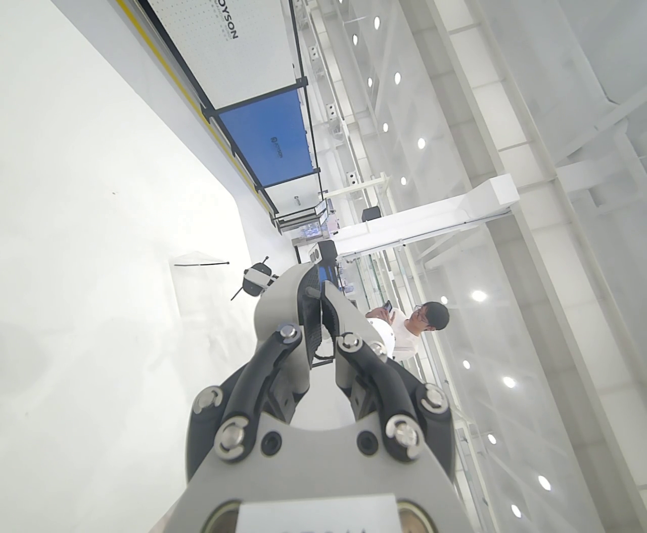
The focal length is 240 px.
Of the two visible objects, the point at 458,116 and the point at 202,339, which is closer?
the point at 202,339

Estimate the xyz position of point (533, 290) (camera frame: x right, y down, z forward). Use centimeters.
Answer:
(251.0, 11.0, 265.4)

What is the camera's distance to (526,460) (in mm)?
3069

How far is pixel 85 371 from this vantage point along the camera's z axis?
0.196 m

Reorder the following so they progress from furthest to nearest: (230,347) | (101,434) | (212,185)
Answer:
(212,185) → (230,347) → (101,434)

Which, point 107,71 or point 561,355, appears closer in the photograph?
point 107,71

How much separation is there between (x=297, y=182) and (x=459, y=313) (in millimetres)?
3383

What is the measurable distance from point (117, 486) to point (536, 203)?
3.384 m

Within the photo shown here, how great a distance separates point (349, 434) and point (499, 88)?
380.6 cm

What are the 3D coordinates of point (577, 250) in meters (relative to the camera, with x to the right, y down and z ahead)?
(2.593, -0.314, 2.219)

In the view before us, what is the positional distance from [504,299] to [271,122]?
3.535 metres

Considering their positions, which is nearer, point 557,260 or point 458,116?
point 557,260

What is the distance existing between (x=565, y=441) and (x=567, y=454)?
0.533ft

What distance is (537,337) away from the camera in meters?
2.703

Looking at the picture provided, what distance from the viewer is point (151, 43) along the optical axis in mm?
1442

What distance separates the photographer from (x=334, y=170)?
452.1cm

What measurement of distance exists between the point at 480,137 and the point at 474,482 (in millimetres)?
5463

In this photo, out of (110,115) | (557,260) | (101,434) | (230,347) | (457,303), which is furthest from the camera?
(457,303)

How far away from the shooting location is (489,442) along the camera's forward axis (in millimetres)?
3735

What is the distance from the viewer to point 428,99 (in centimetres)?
327.8

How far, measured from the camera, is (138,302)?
274 mm

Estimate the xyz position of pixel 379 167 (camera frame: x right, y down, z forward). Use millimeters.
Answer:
(1235, -2326, 4663)

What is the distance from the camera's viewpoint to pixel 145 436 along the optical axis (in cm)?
23.4
